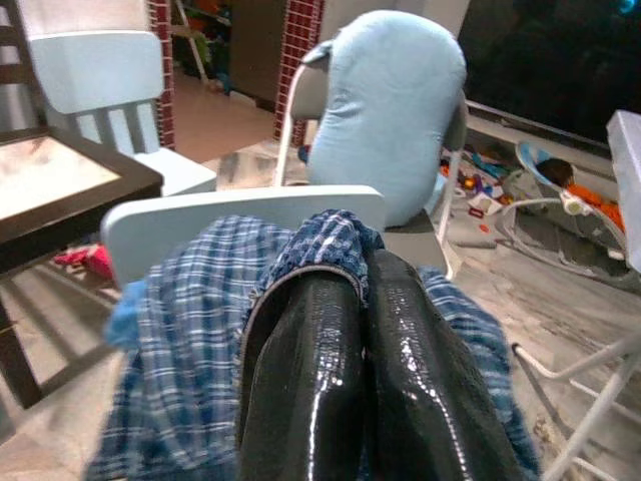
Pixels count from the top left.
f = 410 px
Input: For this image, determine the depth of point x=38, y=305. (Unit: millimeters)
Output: 1103 millimeters
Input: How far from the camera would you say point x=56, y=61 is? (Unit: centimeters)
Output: 100 centimeters
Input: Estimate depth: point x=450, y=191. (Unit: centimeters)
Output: 101 centimeters
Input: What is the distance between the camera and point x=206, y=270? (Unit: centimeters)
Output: 33 centimeters
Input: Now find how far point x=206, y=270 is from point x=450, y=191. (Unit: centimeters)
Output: 80 centimeters
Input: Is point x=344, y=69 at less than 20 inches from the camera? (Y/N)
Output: N
